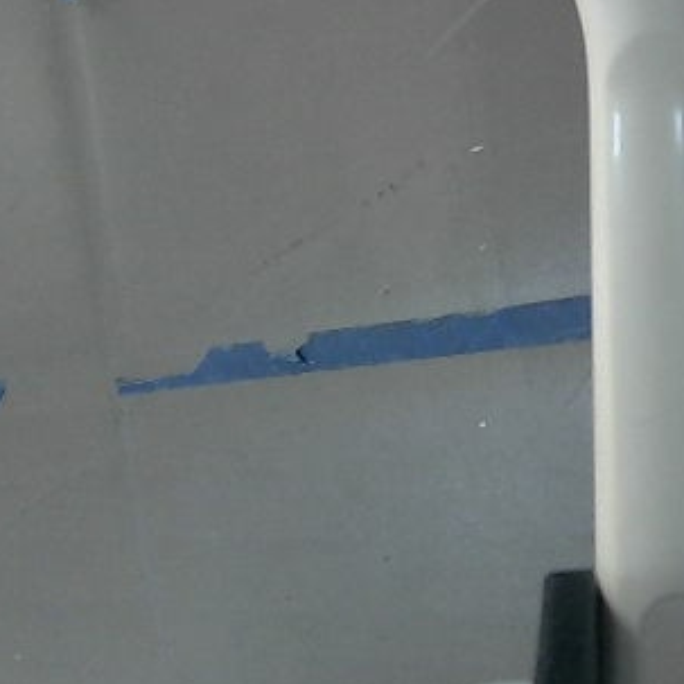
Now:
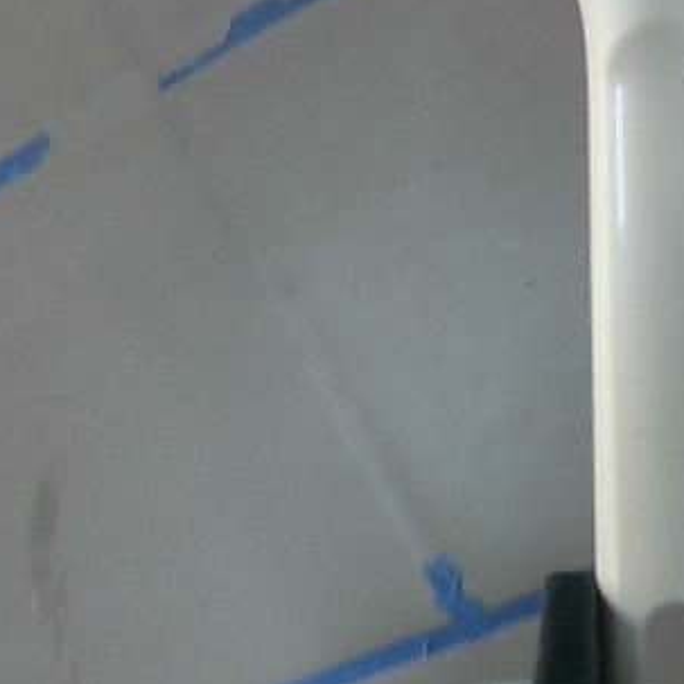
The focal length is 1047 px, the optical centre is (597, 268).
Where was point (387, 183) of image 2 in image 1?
[317, 619]
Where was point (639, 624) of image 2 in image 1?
moved
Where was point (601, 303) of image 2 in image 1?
moved
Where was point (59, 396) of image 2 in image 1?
out of view
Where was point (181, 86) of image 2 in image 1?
[139, 400]
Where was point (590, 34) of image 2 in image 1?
moved
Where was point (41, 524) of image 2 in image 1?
out of view
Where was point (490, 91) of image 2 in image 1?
[461, 577]
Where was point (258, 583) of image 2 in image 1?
out of view
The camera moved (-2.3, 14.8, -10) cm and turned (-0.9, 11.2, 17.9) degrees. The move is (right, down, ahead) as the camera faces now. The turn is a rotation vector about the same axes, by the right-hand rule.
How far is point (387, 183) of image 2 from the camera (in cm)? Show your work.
Same point in image 1: (317, 619)
Lens distortion: small
Corrected for the turn = (317, 619) rotated by (0.9, -11.2, -17.9) degrees = (219, 728)
Disparity in y = 728 - 183 = 545 px
Pixels from centre = 728 - 268 = 460 px
Depth = (focal length * move down - pixels from centre * move ahead) / disparity = (1047 * 14.8 - 460 * (-10)) / 545 = (15495.6 - (-4600)) / 545 = 20095.6 / 545 = 36.9 cm
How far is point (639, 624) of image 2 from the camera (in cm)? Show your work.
Same point in image 1: it moved, so can't triangulate
Depth ~ 13.7 cm
